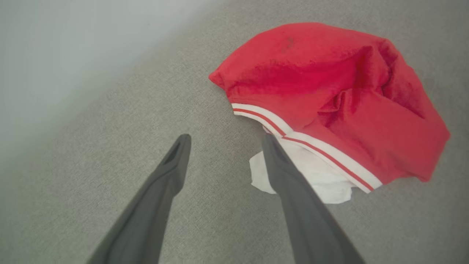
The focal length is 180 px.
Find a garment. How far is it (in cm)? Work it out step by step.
Position in the image: (318, 79)
Edges: (306, 149), (373, 36)
Span in pixels = √((373 - 306)² + (149 - 36)²) = 131 px
Physical span ≈ 13.7 cm
Distance from the camera = focal length × physical span / span in pixels = 180 × 13.7 / 131 = 18.8 cm
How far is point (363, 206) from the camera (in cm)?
19.0
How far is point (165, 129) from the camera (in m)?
0.244
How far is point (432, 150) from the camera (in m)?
0.153
